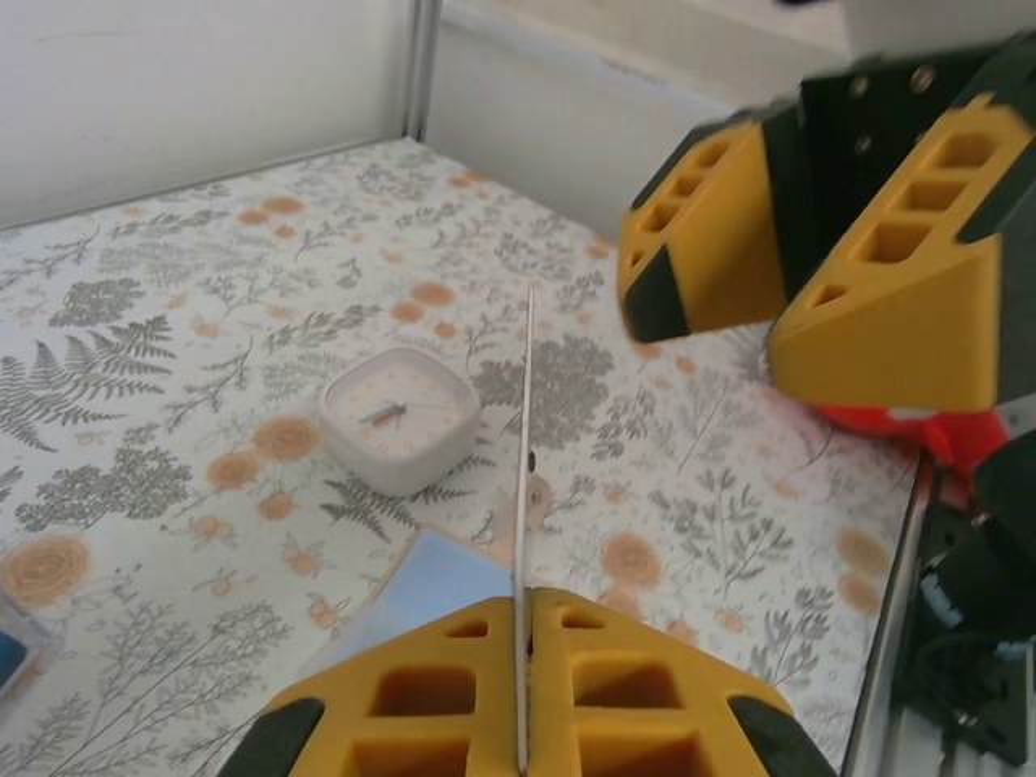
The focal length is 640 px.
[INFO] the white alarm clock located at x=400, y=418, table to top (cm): 4.5
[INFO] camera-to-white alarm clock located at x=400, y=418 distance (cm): 41.2
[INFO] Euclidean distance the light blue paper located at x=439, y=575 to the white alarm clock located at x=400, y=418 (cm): 10.4
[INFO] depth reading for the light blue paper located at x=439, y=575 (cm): 36.5
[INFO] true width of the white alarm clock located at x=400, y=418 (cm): 9.5
